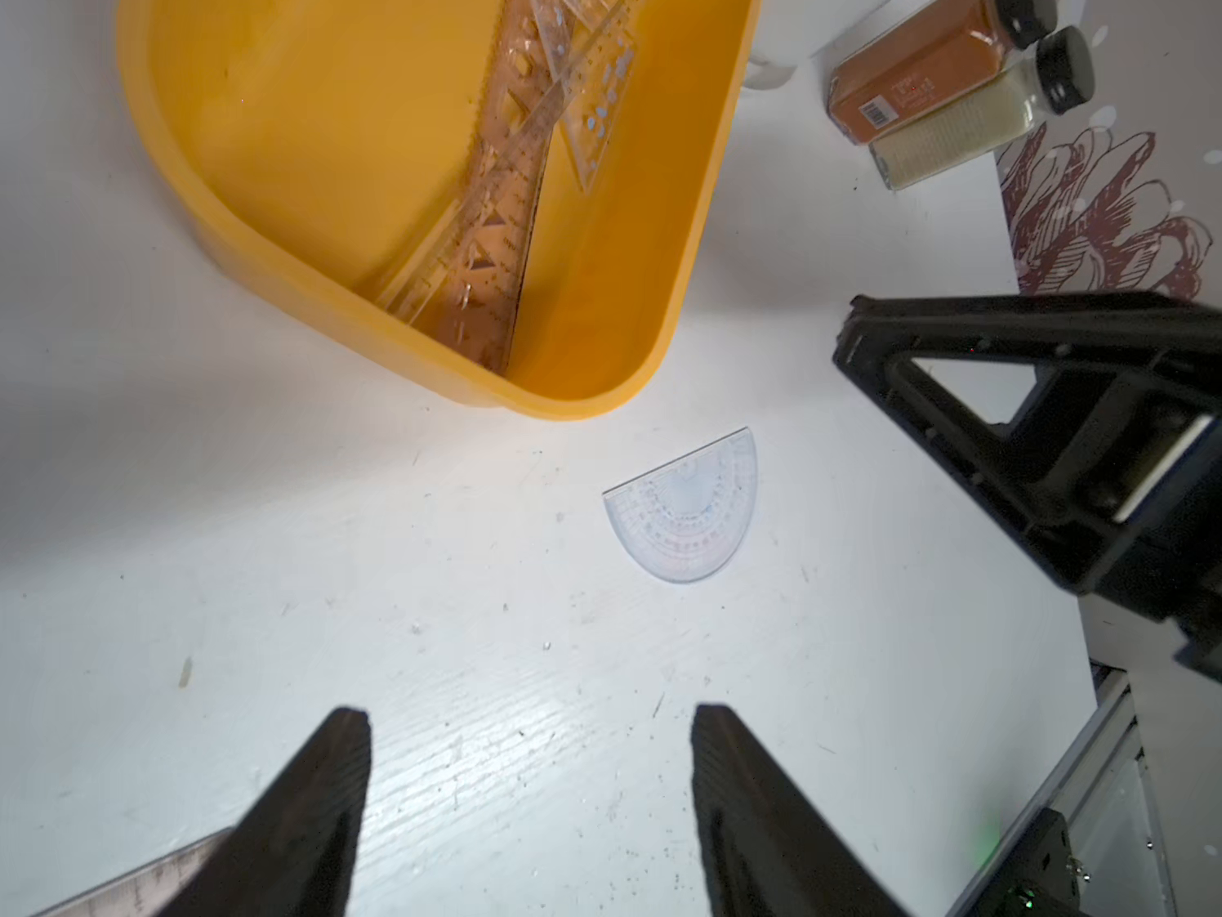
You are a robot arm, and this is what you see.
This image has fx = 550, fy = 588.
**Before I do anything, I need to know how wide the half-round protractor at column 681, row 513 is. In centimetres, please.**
I'd estimate 5.8 centimetres.

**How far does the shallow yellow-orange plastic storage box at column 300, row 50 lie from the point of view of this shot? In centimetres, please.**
Roughly 19.5 centimetres.

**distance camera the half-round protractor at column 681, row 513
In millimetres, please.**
Somewhere near 269 millimetres.

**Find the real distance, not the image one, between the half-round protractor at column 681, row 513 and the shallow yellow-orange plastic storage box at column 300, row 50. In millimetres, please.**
Roughly 239 millimetres.

